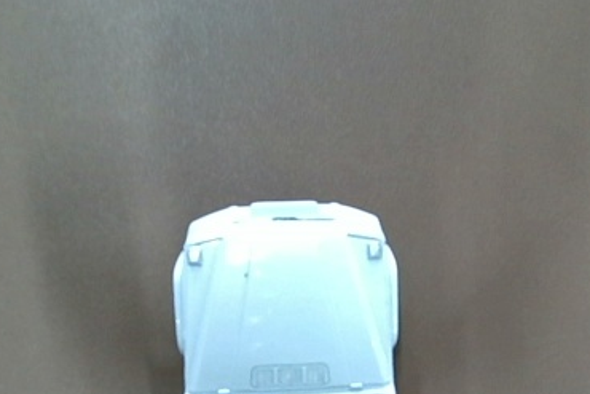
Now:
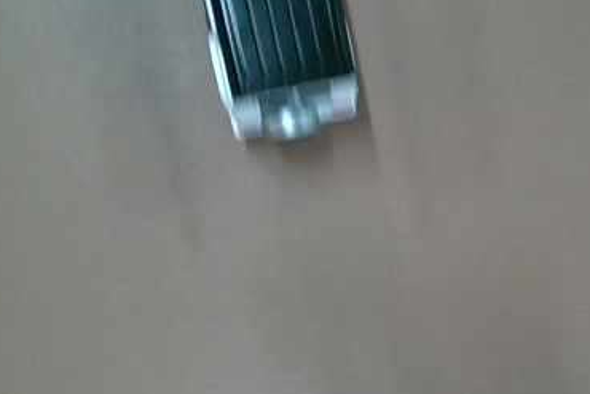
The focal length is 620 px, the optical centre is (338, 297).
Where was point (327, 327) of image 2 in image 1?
hidden
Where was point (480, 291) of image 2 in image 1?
[525, 215]
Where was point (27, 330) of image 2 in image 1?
out of view
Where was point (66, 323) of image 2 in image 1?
out of view
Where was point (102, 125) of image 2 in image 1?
out of view
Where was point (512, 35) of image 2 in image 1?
out of view
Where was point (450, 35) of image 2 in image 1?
out of view
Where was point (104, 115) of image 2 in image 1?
out of view
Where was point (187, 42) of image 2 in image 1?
out of view
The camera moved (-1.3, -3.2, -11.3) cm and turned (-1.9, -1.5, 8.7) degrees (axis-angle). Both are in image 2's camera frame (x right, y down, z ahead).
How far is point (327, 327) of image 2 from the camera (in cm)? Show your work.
Match in image 1: hidden, so can't triangulate
Depth ≈ 27.1 cm
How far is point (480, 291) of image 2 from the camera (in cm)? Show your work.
Match in image 1: (525, 215)
Lens distortion: small
With the camera's turn undone = (525, 215) rotated by (1.9, 1.5, -8.7) degrees = (528, 164)
Shift in y = 164 − 291 = -127 px
Pixels from centre = 164 − 297 = -133 px
Depth = (focal length × move down − pixels from centre × move ahead) ÷ shift = (620 × (-3.2) − (-133) × (-11.3)) ÷ (-127) = (-1984 − 1502.9) ÷ (-127) = -3486.9 ÷ (-127) = 27.5 cm
